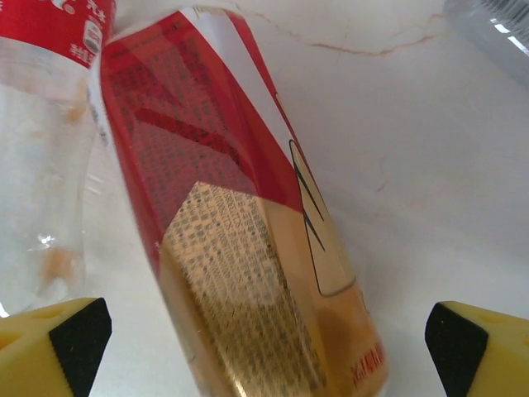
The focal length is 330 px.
To point right at the bottle near (52, 39), I need to shift 88 mm left and 71 mm up.
Projected onto the approach axis, the distance from the fingertips to the bottle near (52, 39) comes to 78 mm.
